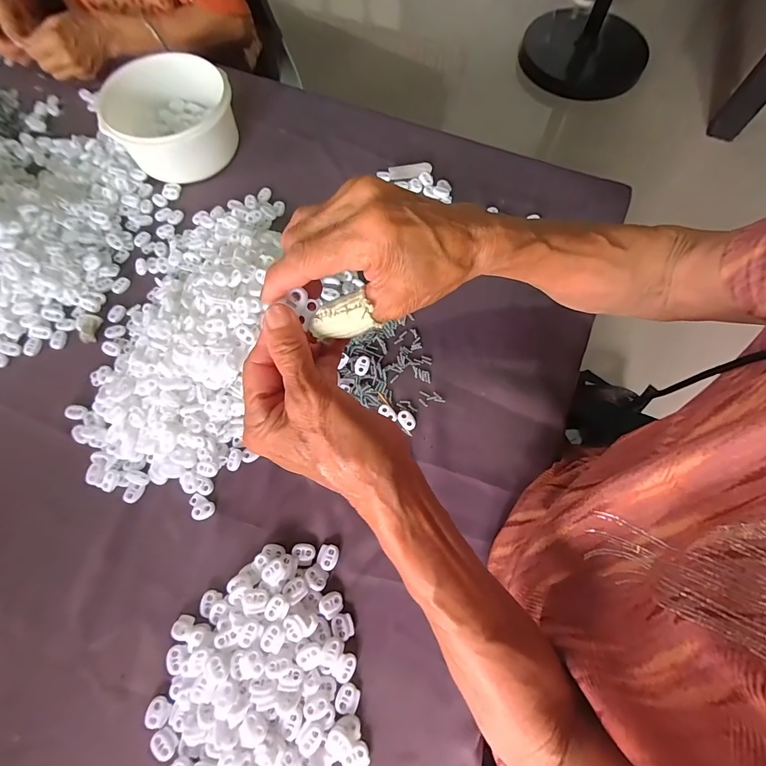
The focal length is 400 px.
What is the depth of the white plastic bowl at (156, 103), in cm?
52.3
